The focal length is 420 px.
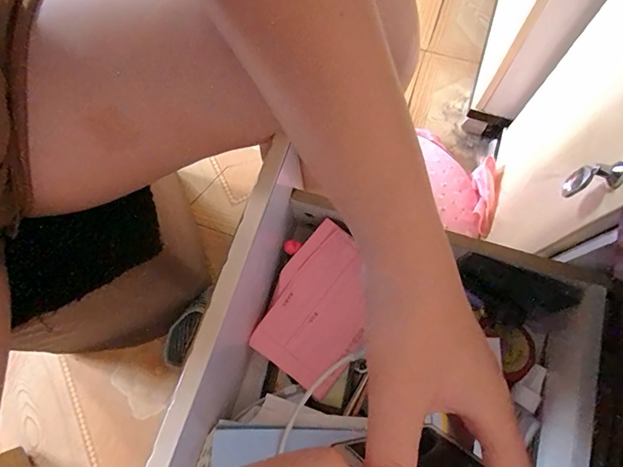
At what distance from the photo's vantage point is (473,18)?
33.54 inches

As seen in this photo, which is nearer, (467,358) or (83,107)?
(467,358)

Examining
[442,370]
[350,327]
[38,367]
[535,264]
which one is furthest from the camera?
[38,367]

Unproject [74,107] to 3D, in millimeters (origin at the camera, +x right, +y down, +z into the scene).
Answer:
(-191, -101, 335)

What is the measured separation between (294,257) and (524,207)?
534 mm

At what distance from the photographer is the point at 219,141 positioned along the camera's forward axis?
0.379 metres

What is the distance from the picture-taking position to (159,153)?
0.391 meters

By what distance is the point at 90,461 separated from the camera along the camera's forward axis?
62.4 centimetres

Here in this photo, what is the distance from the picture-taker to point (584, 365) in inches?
14.55

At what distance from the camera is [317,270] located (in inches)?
16.86

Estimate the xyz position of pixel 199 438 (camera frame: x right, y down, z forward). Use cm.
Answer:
(-9.4, 17.2, 34.9)

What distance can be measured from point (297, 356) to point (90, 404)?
1.407 feet

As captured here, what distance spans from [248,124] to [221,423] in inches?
10.18

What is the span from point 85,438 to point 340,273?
0.508 metres

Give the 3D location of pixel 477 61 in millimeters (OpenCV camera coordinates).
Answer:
(331, -343, 831)

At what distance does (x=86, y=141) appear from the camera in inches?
13.96

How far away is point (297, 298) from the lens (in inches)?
16.83

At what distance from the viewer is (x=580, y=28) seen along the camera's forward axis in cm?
62.5

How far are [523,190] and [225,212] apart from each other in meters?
0.544

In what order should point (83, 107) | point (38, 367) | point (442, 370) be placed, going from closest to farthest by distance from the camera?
point (442, 370) → point (83, 107) → point (38, 367)

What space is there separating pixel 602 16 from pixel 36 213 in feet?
2.272

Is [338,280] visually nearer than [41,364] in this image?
Yes
